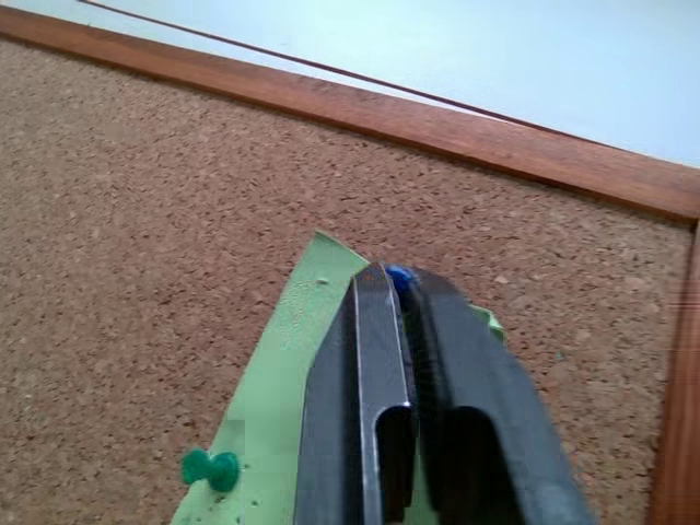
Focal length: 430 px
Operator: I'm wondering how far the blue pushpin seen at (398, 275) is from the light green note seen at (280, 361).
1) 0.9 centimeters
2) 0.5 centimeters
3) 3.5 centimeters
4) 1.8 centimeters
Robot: 3
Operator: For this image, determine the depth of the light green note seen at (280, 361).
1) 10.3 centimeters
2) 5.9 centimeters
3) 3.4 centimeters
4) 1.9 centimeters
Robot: 1
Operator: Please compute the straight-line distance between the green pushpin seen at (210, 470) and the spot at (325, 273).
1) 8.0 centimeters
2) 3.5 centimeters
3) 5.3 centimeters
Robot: 3
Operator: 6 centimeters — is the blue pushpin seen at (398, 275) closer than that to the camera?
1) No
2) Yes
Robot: 1
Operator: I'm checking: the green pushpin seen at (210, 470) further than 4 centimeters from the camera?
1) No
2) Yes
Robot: 2
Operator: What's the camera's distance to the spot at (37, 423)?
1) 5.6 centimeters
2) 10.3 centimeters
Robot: 2
